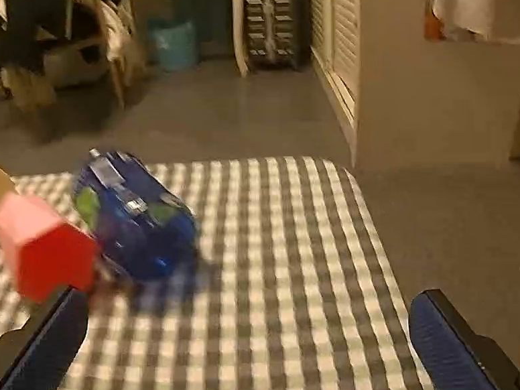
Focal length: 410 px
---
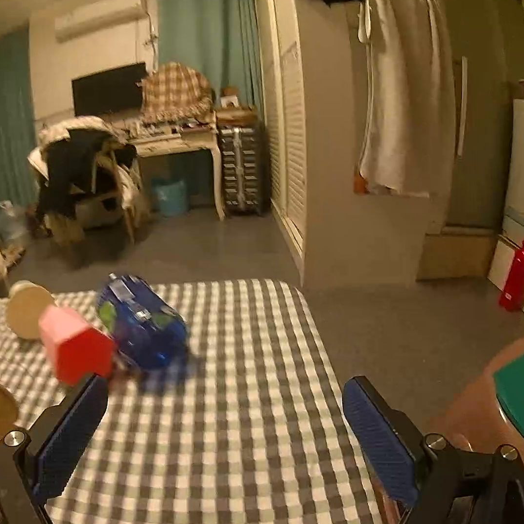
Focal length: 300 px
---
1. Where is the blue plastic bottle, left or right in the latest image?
left
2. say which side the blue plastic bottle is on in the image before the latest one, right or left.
left
